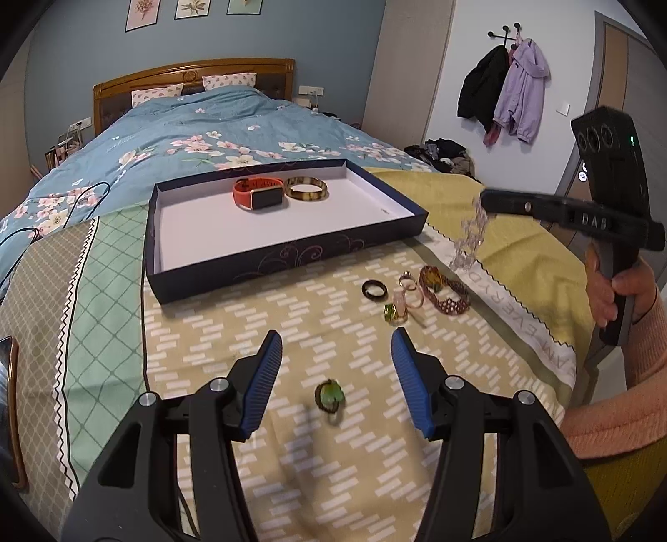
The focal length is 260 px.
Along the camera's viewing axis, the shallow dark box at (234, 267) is 191 millimetres out.
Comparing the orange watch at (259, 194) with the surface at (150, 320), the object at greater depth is the orange watch at (259, 194).
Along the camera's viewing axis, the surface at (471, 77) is 1204 millimetres out.
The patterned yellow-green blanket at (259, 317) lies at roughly 183 millimetres from the camera.
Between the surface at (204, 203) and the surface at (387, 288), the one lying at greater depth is the surface at (204, 203).
